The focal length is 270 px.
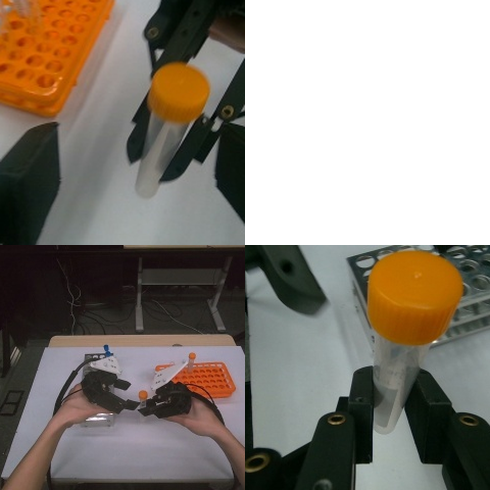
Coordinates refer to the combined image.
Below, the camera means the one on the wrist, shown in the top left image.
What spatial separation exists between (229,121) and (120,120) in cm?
19.6

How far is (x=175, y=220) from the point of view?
10.52 inches

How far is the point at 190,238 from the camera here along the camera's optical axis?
26.0 cm

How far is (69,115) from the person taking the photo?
1.033ft

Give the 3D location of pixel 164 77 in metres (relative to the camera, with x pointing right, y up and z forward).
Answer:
(0.015, 0.016, 0.099)

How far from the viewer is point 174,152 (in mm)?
133

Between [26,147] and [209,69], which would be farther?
[209,69]

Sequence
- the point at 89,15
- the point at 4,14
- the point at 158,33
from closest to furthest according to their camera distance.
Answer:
the point at 158,33 < the point at 4,14 < the point at 89,15

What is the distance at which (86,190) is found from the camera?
270 mm

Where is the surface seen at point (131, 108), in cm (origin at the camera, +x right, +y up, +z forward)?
(1.0, 1.7, 33.2)

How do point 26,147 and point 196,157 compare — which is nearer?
point 26,147

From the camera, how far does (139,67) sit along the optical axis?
0.371 m

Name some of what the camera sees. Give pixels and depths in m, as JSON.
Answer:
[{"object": "tube", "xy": [169, 128], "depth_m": 0.109}]

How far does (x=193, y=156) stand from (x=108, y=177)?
0.520 feet

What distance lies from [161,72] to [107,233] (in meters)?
0.195

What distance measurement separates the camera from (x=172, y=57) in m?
0.140

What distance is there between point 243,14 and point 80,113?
21.3 cm

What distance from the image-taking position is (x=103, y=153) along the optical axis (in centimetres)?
29.5
